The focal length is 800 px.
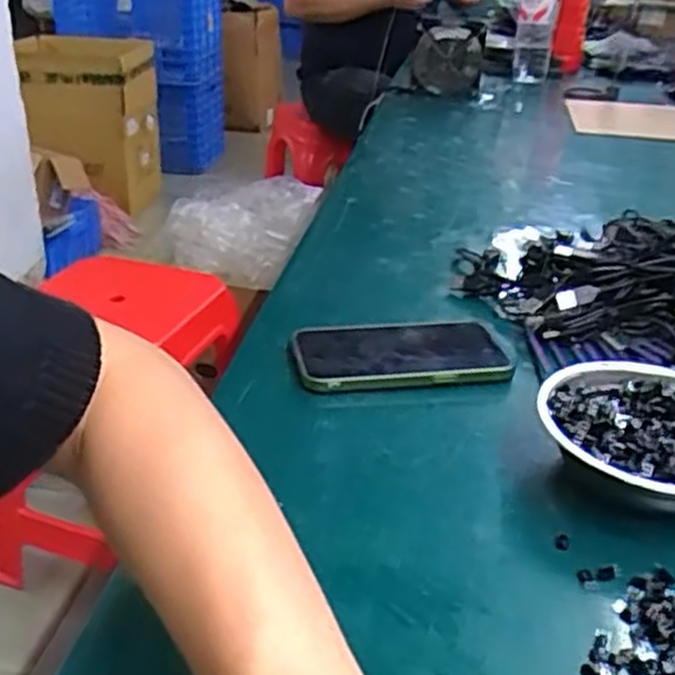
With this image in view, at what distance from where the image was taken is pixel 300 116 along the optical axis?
8.860ft

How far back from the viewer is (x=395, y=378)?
0.548 meters

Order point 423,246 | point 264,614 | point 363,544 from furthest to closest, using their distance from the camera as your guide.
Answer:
point 423,246
point 363,544
point 264,614

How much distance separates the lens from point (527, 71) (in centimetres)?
161.4

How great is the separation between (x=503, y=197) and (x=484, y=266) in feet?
0.875

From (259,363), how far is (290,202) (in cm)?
125.6

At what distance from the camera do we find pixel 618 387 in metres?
0.500

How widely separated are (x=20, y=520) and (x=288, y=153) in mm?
1762

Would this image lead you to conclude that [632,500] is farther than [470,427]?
No

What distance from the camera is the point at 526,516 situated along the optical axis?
1.435ft

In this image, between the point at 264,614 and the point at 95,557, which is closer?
the point at 264,614

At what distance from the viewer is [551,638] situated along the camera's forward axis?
364 mm

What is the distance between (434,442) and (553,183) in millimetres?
655

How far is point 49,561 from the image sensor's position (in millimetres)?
1391

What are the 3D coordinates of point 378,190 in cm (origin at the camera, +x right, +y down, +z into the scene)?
(5.0, -18.1, 98.9)

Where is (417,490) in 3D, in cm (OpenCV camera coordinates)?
(4.5, 8.6, 45.3)

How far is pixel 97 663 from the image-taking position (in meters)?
0.328

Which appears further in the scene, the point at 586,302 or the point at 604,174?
the point at 604,174

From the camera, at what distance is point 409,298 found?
687 mm

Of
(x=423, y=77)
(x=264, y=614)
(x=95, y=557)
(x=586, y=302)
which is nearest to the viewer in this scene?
(x=264, y=614)

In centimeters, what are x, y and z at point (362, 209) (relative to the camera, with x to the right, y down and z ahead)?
(2.8, -14.7, 92.3)

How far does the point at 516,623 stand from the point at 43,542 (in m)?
1.085

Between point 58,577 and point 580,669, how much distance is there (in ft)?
3.972
